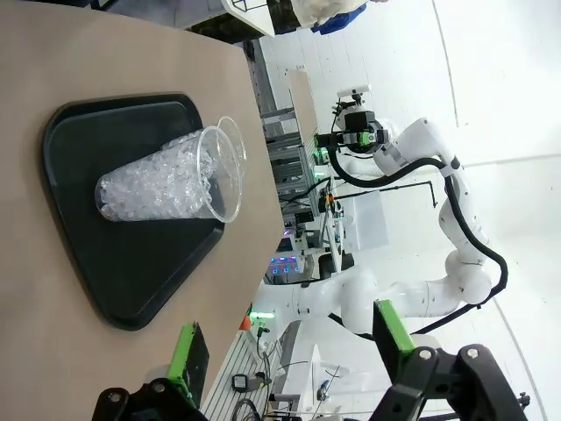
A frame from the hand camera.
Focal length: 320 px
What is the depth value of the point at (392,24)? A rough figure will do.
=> ~10 feet
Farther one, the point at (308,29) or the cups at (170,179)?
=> the point at (308,29)
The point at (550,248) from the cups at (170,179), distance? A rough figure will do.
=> ~14 feet
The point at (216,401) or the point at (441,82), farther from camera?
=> the point at (441,82)
